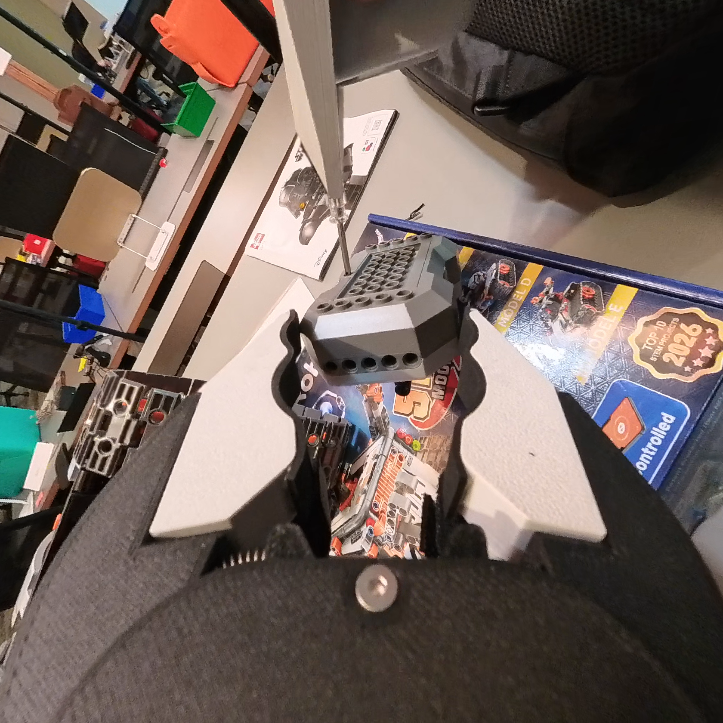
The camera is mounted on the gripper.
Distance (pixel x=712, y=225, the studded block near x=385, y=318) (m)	0.198
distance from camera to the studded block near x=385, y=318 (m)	0.121
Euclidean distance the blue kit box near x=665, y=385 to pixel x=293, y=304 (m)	0.332
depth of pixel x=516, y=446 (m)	0.074
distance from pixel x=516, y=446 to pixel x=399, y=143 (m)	0.364
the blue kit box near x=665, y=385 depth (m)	0.131
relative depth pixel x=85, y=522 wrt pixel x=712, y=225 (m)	-0.108
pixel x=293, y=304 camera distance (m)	0.389
